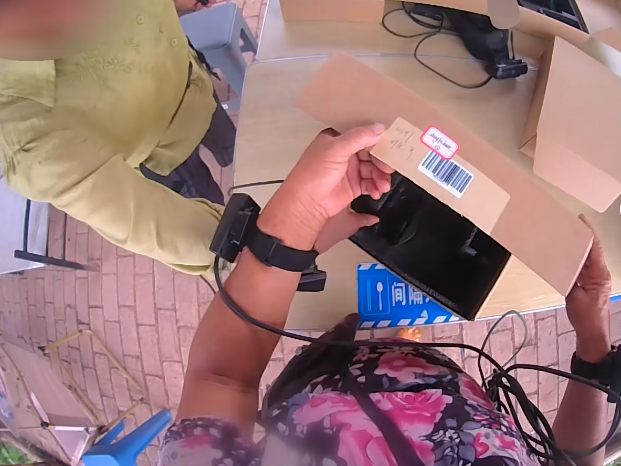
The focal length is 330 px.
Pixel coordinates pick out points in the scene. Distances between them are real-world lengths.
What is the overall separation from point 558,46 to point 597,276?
2.073 ft

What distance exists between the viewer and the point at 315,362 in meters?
0.406

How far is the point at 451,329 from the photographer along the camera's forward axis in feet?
4.068

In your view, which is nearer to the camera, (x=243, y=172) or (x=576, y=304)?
(x=576, y=304)

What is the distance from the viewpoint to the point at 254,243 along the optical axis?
1.025 ft

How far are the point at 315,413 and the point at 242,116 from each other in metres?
0.602

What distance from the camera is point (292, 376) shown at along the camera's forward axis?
0.414 meters

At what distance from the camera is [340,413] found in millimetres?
244

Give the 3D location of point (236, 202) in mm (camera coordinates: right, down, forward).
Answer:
(-78, -31, 334)

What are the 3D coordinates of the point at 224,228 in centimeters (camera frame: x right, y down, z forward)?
(-8.8, -0.4, 32.5)

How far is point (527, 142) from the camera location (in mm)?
565

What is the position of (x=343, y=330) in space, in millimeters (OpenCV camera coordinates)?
(41, 129, 414)

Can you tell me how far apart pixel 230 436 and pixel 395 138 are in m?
0.312

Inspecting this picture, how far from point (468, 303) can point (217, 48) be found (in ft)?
4.016

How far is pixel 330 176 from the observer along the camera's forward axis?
0.300 meters

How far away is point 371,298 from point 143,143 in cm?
49.2

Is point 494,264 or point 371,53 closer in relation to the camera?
point 494,264

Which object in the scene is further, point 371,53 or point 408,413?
point 371,53

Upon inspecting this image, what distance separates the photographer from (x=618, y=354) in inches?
8.47

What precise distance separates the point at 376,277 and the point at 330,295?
0.137 meters

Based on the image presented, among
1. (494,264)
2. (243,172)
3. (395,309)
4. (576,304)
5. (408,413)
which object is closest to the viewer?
(408,413)

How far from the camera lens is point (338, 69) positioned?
0.318 meters

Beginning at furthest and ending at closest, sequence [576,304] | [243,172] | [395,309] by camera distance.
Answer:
[243,172], [395,309], [576,304]
